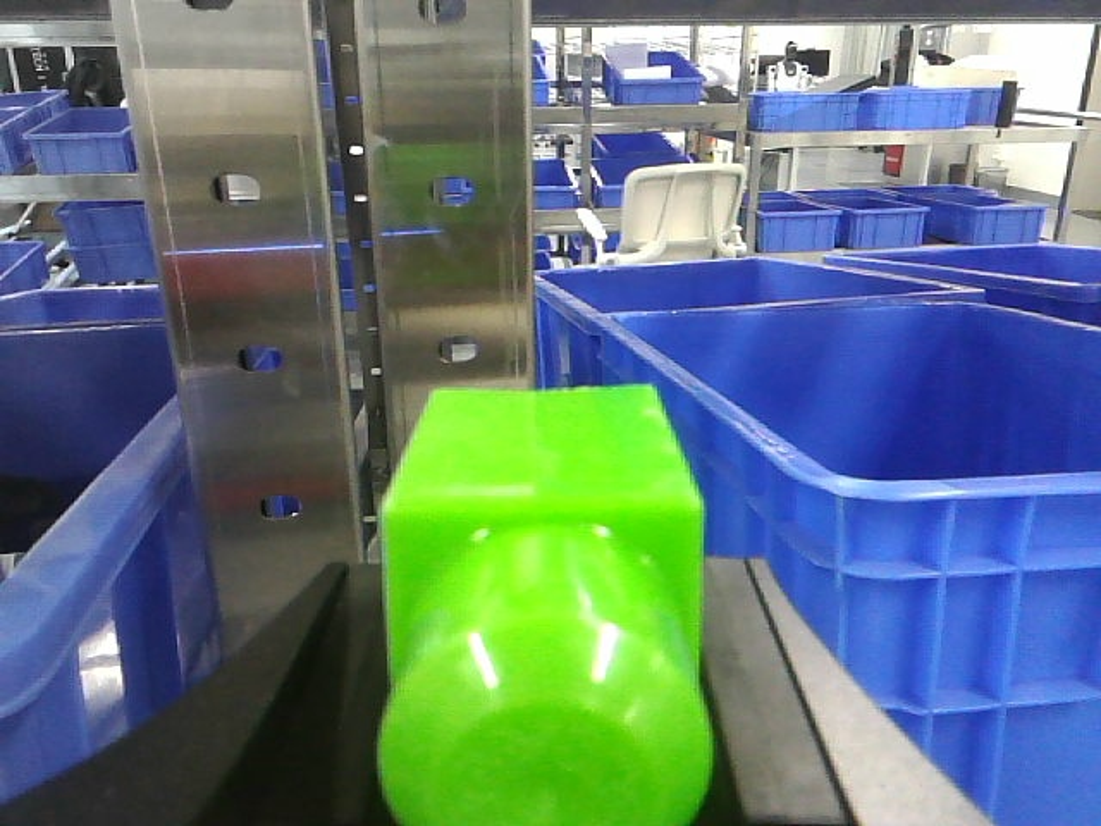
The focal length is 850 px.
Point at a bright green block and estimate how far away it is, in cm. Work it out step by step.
Pixel: (542, 536)
Edges: (386, 604), (701, 604)
Span in the image = 701 - 386 = 315 px
Physical span ≈ 3.2 cm
Depth = focal length × physical span / span in the image = 850 × 3.2 / 315 = 8.6 cm
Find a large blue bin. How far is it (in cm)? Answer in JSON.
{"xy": [861, 398], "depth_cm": 67.8}
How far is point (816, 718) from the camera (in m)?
0.074
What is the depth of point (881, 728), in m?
0.073
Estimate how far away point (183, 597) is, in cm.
33.4
